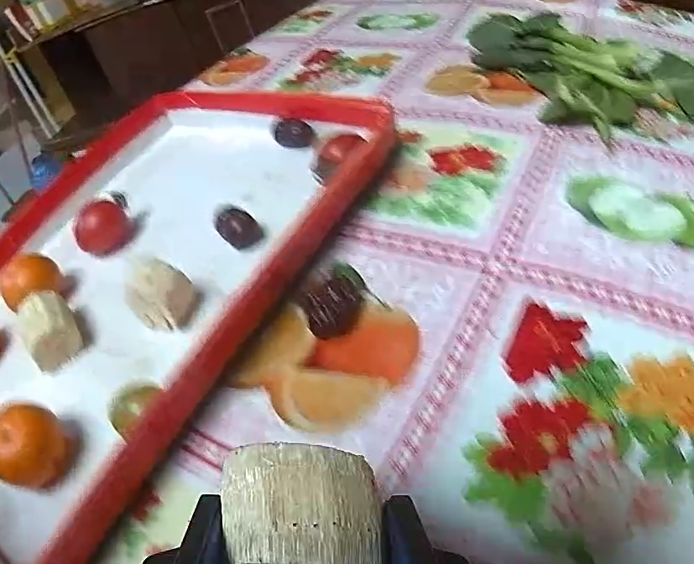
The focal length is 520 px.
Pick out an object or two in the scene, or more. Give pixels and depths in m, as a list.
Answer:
- tray (269, 279): 0.203 m
- dark plum (334, 306): 0.202 m
- fruit-print tablecloth (679, 336): 0.172 m
- pale cylindrical fruit chunk (300, 518): 0.091 m

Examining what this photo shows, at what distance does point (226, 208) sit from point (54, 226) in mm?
149

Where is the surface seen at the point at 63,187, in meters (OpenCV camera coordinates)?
(-0.190, -0.072, 0.312)

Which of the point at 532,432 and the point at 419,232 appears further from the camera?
the point at 419,232

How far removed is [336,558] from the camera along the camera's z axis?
3.46 inches

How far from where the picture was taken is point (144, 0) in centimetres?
125.5

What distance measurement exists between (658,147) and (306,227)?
8.37 inches

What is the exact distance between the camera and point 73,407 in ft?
0.663

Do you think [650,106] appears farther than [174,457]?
Yes

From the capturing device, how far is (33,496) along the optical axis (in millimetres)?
173

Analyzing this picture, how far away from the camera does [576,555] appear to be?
128mm

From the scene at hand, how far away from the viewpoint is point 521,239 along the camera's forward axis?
22.4 centimetres

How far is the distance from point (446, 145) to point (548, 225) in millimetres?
89

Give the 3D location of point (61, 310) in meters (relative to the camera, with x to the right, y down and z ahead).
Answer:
(-0.135, 0.010, 0.219)

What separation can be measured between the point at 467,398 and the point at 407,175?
141 millimetres

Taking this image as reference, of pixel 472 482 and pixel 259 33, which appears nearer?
pixel 472 482

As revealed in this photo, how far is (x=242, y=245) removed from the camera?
250mm

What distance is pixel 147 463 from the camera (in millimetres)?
166
